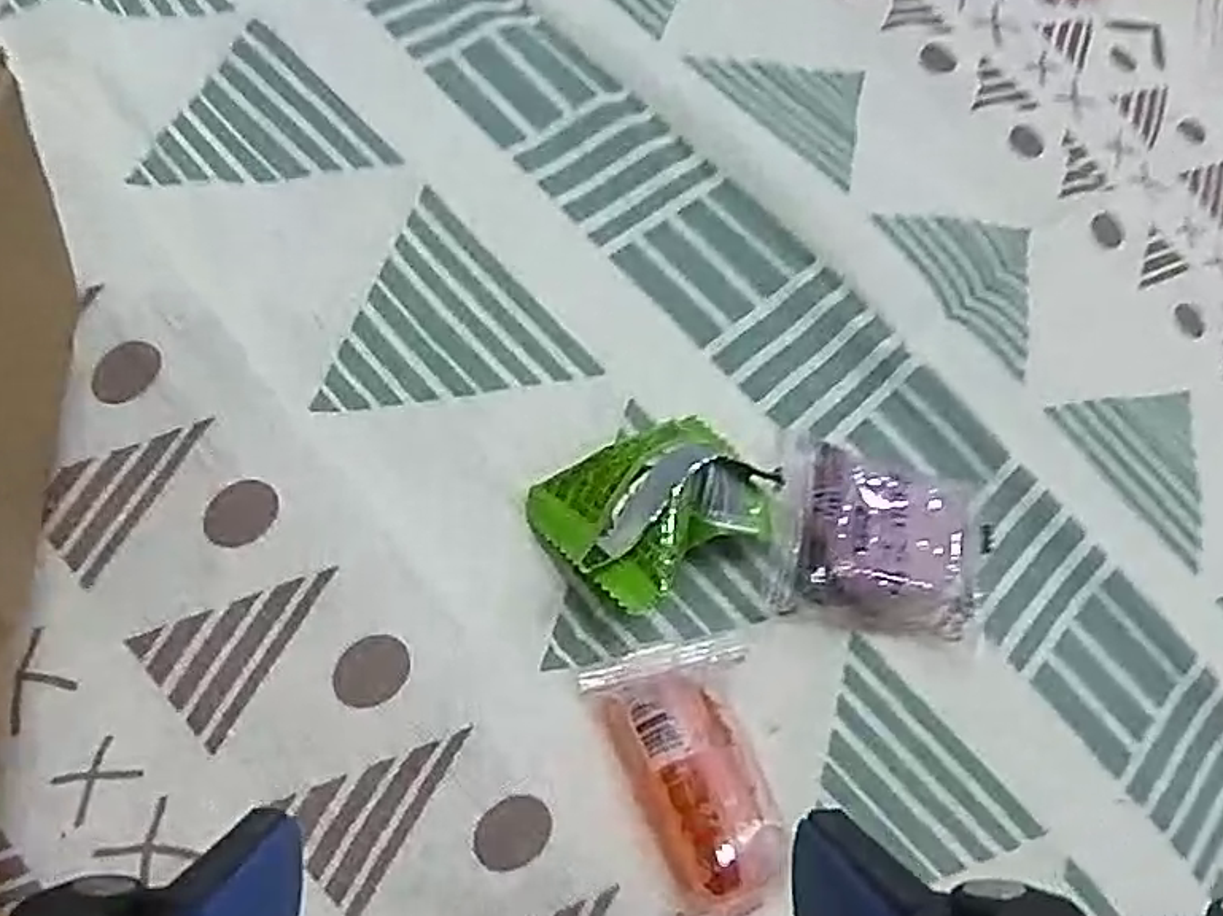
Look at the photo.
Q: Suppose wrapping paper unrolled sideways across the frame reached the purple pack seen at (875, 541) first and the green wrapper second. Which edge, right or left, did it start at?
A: right
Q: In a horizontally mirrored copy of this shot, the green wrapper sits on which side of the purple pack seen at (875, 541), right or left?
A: right
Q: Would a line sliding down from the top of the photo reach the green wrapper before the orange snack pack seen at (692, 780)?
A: yes
